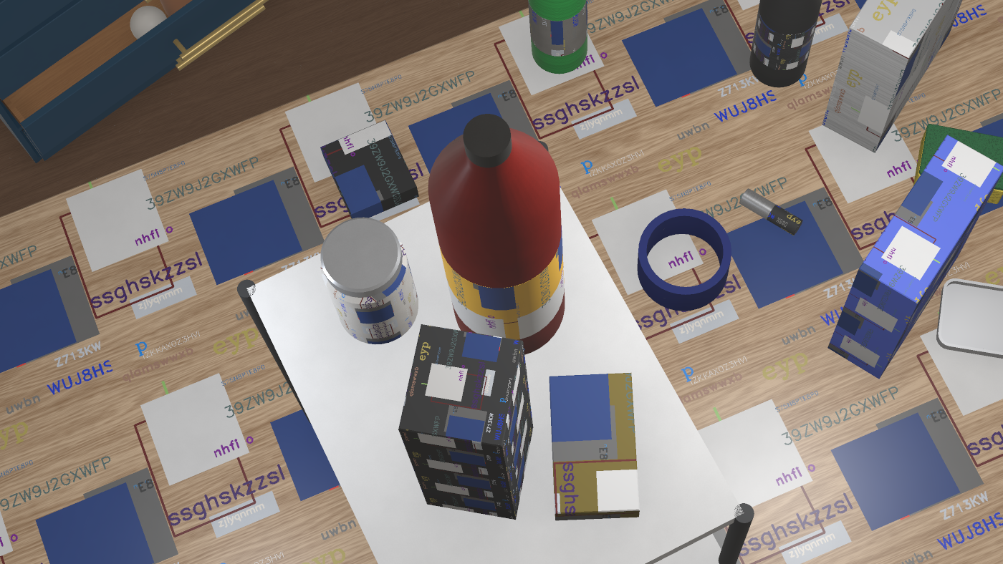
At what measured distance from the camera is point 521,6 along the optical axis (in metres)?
2.784

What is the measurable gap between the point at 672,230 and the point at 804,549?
34.7 cm

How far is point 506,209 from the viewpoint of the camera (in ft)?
3.711

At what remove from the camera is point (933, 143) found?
69.74 inches

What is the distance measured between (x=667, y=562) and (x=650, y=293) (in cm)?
35.8

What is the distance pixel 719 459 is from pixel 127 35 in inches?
53.41

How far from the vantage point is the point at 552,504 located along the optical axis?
1.325 metres

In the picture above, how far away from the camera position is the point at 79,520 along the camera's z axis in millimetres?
1719

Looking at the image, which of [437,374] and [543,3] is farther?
[543,3]

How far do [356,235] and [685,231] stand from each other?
0.585 meters

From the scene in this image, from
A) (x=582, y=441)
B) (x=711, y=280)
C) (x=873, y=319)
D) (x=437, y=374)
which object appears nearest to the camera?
(x=437, y=374)

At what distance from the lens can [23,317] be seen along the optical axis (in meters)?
1.798

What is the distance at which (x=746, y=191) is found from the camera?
178.8 cm

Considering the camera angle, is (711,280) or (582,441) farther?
(711,280)

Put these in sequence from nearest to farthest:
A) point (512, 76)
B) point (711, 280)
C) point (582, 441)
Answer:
1. point (582, 441)
2. point (711, 280)
3. point (512, 76)

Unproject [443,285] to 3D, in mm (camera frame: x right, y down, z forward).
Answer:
(-46, 3, 1392)

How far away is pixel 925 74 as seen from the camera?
6.051ft

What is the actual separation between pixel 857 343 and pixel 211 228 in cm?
66.9

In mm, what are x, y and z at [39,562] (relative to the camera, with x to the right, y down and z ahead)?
(-451, 274, 1706)

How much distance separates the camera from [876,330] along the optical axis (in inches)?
64.12

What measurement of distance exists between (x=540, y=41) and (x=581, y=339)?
20.91 inches

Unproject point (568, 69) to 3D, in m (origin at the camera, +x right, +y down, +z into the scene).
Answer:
(0.071, -0.227, 1.859)
